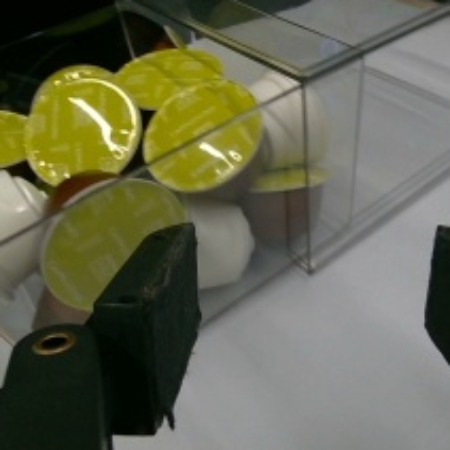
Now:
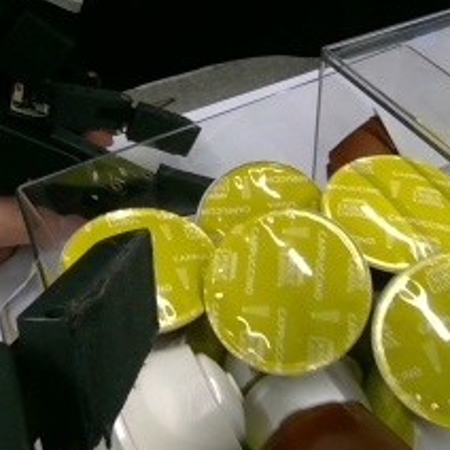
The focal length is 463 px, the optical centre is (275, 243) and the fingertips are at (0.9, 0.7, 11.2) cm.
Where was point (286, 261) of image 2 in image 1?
[78, 112]
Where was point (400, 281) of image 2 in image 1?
[159, 111]
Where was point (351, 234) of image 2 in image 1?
[130, 92]
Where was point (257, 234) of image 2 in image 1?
[58, 99]
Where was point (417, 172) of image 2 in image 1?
[187, 55]
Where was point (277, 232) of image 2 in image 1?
[71, 94]
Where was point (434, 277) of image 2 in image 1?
[180, 101]
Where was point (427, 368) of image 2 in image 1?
[178, 158]
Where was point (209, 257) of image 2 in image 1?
[26, 123]
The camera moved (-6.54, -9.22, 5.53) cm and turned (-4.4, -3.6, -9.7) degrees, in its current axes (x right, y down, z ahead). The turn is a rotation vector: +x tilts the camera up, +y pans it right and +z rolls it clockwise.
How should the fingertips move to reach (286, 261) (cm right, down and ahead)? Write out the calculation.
Match in image 1: (78, 112)
Lens distortion: small
Without the rotation = (78, 112) rotated by (4.4, 3.6, 9.7) degrees = (134, 47)
Parallax in y = 47 − 261 = -214 px
Pixels from centre = 47 − 243 = -196 px
Depth = (focal length × move down − pixels from centre × move ahead) / parallax = (463 × (-9.22) − (-196) × 5.53) / (-214) = (-4268.86 − (-1083.88)) / (-214) = -3184.98 / (-214) = 14.9 cm
Right of the camera = (x − centre x) × depth / focal length = (286 − 275) × 14.9 / 463 = 0.4 cm
Down from the camera = (y − centre y) × depth / focal length = (261 − 243) × 14.9 / 463 = 0.6 cm
From the fingertips = (right, down, depth) − fingertips = (0.4, 0.6, 14.9) − (0.9, 0.7, 11.2) = (-0.5, -0.1, 3.7) cm
Would closing now pinch that exact spot? no
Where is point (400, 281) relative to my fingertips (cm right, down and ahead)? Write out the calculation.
Match in image 1: (159, 111)
Lens distortion: small
Without the rotation = (159, 111) rotated by (4.4, 3.6, 9.7) degrees = (214, 58)
Parallax in y = 58 − 281 = -223 px
Pixels from centre = 58 − 243 = -185 px
Depth = (focal length × move down − pixels from centre × move ahead) / parallax = (463 × (-9.22) − (-185) × 5.53) / (-223) = (-4268.86 − (-1023.05)) / (-223) = -3245.81 / (-223) = 14.6 cm
Right of the camera = (x − centre x) × depth / focal length = (400 − 275) × 14.6 / 463 = 3.9 cm
Down from the camera = (y − centre y) × depth / focal length = (281 − 243) × 14.6 / 463 = 1.2 cm
From the fingertips = (right, down, depth) − fingertips = (3.9, 1.2, 14.6) − (0.9, 0.7, 11.2) = (3.0, 0.5, 3.4) cm
Would closing now pinch that exact spot? no
